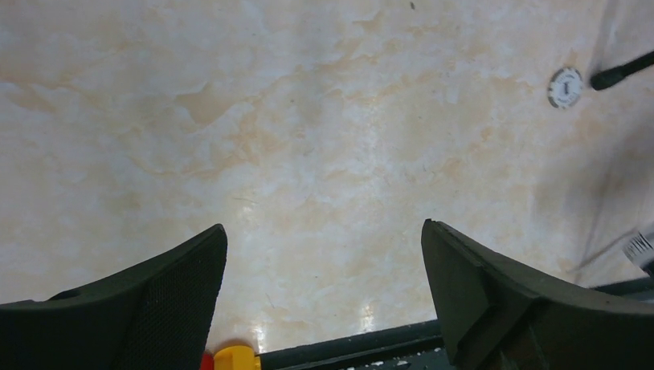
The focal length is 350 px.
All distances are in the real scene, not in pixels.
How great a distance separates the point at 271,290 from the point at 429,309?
0.18 m

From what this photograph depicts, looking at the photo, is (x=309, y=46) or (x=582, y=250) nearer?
(x=309, y=46)

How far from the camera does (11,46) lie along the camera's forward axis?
0.23m

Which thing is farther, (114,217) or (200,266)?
(114,217)

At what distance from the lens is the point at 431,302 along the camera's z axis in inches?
15.09

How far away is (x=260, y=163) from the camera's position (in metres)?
0.29

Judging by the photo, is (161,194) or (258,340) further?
(258,340)

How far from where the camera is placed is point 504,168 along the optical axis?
14.06 inches

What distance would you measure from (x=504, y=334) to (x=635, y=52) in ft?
1.42

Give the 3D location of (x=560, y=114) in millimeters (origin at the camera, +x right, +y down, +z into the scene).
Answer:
(242, -73, 356)

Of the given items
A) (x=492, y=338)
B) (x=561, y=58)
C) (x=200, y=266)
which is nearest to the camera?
(x=492, y=338)

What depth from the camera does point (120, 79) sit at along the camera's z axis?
0.25 meters

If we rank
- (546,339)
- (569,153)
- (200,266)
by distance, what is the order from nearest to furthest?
(546,339)
(200,266)
(569,153)

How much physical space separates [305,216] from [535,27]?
0.28m

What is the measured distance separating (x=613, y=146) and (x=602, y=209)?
78 millimetres

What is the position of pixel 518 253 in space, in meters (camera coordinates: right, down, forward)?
(0.220, 0.079, 0.396)

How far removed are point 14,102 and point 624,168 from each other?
589mm

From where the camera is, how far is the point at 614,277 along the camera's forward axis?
452mm

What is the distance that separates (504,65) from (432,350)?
319mm

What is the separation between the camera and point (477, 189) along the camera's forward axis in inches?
13.99

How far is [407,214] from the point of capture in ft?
1.12

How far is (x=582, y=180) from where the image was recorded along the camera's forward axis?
0.39 m

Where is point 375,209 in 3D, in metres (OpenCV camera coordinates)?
(0.046, 0.023, 0.332)
